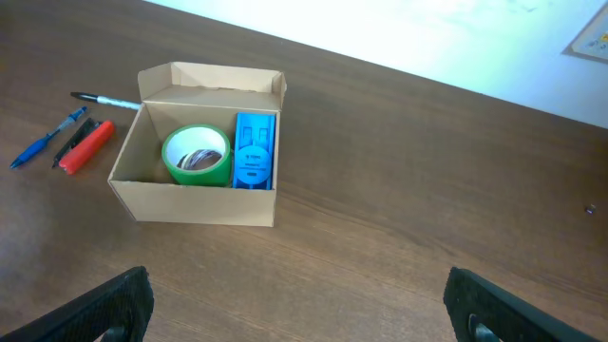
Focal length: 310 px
to line up with the gripper, the green tape roll should go in the frame to the right.
The blue case seen at (x=254, y=141) is, relative to the gripper in this image, on the left.
